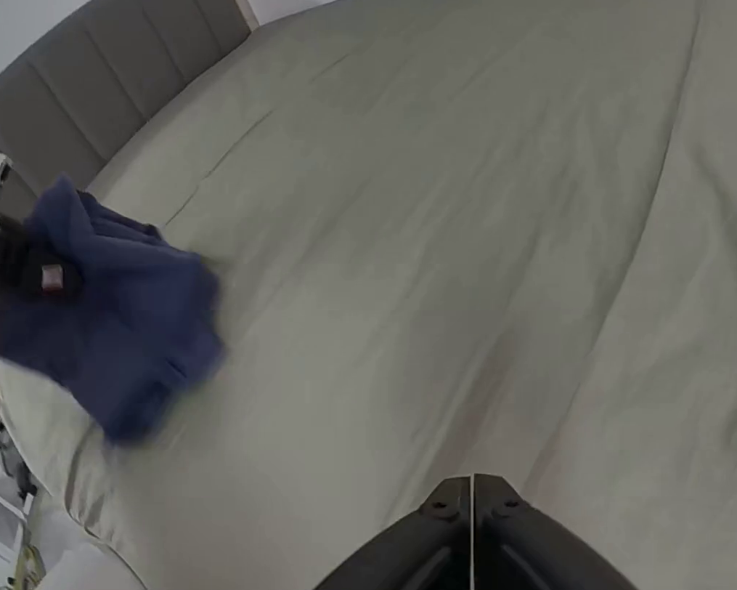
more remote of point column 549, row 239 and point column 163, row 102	Point column 163, row 102
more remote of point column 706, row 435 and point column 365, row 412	Point column 365, row 412
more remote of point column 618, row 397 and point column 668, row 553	Point column 618, row 397
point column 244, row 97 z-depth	64.9 centimeters
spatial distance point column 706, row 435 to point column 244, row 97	75.3 centimeters
